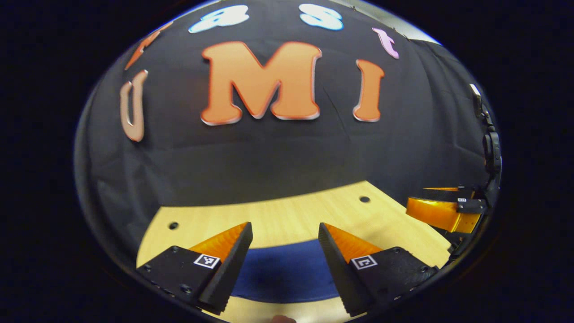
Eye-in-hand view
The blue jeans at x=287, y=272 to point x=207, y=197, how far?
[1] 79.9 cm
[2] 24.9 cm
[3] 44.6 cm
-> 3
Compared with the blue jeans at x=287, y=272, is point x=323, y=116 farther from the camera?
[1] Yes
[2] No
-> 1
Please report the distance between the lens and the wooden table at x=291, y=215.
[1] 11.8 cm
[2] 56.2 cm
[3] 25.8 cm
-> 2
